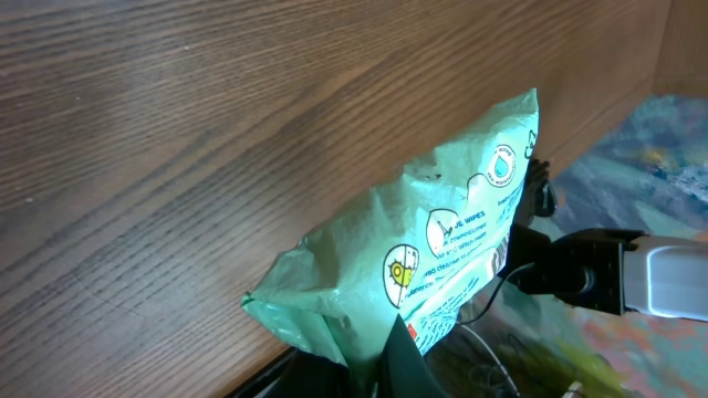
From the camera's point of view, is the surface at (553,91) or the packet @ (444,243) farther away? Reply in plain English.

Of the packet @ (444,243) and the surface at (553,91), the camera is farther from the surface at (553,91).

From the camera's point of view, is the surface at (334,169) or the surface at (49,259) farther away? Reply in plain English.

Of the surface at (49,259) and the surface at (334,169), the camera is farther from the surface at (334,169).

From the camera's point of view, is the surface at (170,197) or the surface at (481,164) farther away? Reply in plain English.

Of the surface at (481,164) and the surface at (170,197), the camera is farther from the surface at (170,197).

From the camera's point of view, is the surface at (40,270) or the surface at (645,374) farther away? Reply in plain English.

Of the surface at (645,374) and the surface at (40,270), the camera is farther from the surface at (645,374).

What's the 3D distance the packet @ (444,243) to the surface at (553,91)? Answer in millimetres. Reply in plain English.

Between the packet @ (444,243) and the surface at (553,91), the distance is 458mm.

